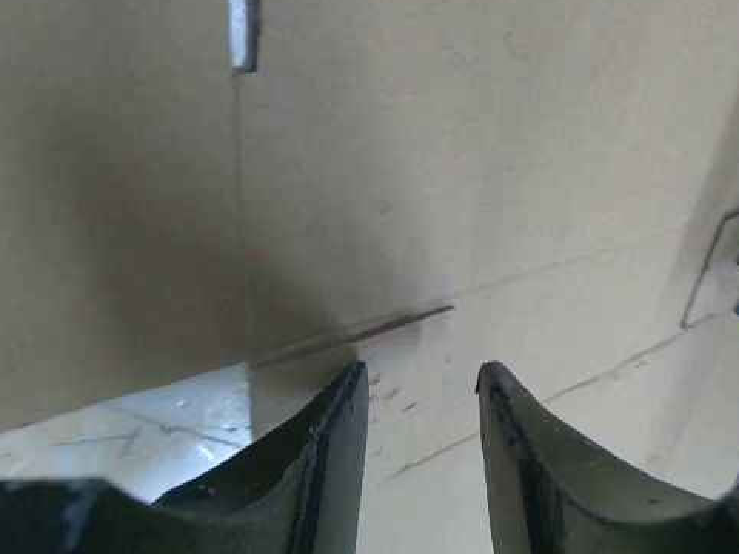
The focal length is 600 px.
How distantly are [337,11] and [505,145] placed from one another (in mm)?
56

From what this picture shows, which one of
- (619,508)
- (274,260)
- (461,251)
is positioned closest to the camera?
(619,508)

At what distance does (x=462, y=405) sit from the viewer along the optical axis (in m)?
0.189

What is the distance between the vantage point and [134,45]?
3.77 inches

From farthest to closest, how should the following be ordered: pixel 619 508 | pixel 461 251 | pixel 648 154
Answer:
pixel 648 154
pixel 461 251
pixel 619 508

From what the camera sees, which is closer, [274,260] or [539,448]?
[539,448]

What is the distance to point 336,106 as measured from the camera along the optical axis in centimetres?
11.8

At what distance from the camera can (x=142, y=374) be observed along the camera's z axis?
12.2 cm

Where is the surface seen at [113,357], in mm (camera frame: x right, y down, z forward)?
(-48, 15, 117)

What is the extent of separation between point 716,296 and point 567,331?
114mm

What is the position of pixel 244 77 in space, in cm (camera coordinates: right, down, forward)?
(-2.1, -3.4, 10.7)

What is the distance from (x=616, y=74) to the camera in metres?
0.158

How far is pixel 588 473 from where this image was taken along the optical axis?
78mm

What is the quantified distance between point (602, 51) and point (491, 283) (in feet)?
0.222

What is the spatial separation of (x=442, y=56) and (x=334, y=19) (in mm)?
27

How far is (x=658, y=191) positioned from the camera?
197 millimetres

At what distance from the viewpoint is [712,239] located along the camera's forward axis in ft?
0.778

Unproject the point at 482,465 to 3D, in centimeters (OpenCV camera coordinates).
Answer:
(4.1, 6.9, 21.4)

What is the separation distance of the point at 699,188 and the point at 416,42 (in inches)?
5.70

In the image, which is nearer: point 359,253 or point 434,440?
point 359,253

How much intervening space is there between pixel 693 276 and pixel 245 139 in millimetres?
209

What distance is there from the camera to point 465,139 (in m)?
0.140

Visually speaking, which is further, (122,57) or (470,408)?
(470,408)
